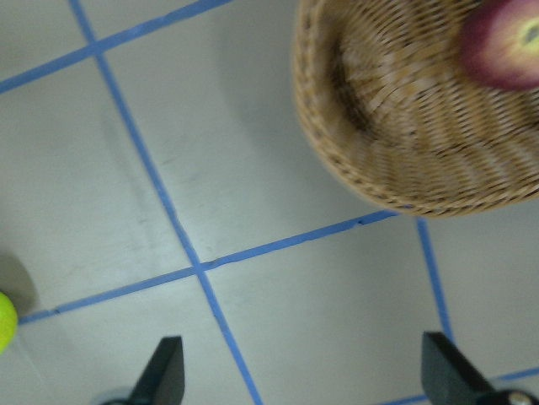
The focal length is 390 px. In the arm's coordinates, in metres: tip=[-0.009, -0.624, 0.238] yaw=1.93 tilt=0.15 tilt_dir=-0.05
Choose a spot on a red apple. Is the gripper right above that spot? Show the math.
Red apple: pixel (500, 29)
Spot straight below the gripper: (297, 200)
Gap right in the picture ~ 0.140 m
Gap up in the picture ~ 0.141 m
Picture right, in the arm's axes = (cos(yaw), sin(yaw)) = (cos(1.93), sin(1.93)) = (-0.352, 0.936)
Picture up, in the arm's axes = (-sin(yaw), cos(yaw)) = (-0.936, -0.352)
Move = gap right * picture right + gap up * picture up = 0.140 * (-0.352, 0.936) + 0.141 * (-0.936, -0.352) = (-0.181, 0.081) m
New position = tip + move = (-0.009, -0.624) + (-0.181, 0.081) = (-0.190, -0.543) m
Length of the move = sqrt((-0.181)**2 + 0.081**2) = 0.198 m
Lined up (within 0.02 m)? 0.198 >= 0.02, so no
